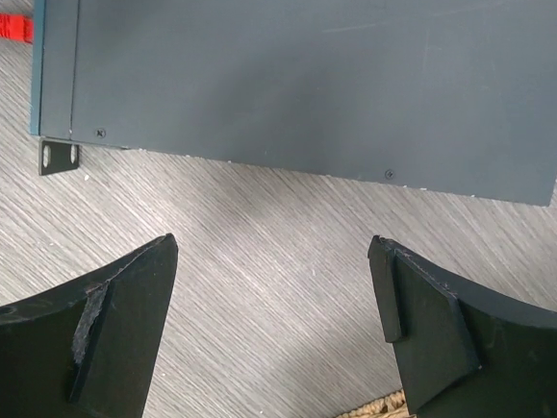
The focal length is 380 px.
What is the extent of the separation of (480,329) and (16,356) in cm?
8.3

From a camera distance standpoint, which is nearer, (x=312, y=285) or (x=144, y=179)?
(x=144, y=179)

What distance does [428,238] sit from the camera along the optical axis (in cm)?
26.3

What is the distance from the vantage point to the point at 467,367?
7.8 centimetres

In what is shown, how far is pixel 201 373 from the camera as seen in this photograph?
268mm

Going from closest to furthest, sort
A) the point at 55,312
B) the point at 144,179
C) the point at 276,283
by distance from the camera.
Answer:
the point at 55,312 → the point at 144,179 → the point at 276,283

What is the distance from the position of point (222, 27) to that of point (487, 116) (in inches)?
5.94

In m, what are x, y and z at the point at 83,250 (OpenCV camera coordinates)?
(-0.127, 0.027, 0.245)

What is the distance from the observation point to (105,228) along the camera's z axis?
0.243 m

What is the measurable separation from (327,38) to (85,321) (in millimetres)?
172

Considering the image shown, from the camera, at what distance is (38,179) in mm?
235

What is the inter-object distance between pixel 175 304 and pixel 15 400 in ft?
0.644

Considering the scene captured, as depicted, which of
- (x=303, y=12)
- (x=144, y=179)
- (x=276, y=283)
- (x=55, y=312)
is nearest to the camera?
(x=55, y=312)

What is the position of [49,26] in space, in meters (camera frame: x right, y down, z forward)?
(-0.111, -0.089, 0.181)

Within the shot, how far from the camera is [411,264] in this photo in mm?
113

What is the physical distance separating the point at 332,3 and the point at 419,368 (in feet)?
0.568

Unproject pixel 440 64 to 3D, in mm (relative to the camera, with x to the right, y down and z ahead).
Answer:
(87, -78, 200)

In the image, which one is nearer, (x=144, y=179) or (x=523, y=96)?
(x=523, y=96)

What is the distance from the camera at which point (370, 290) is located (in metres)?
0.266

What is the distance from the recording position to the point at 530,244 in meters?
0.270

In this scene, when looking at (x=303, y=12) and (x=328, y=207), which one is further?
(x=328, y=207)

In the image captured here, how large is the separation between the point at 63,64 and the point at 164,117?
0.179ft

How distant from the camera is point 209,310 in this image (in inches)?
10.22
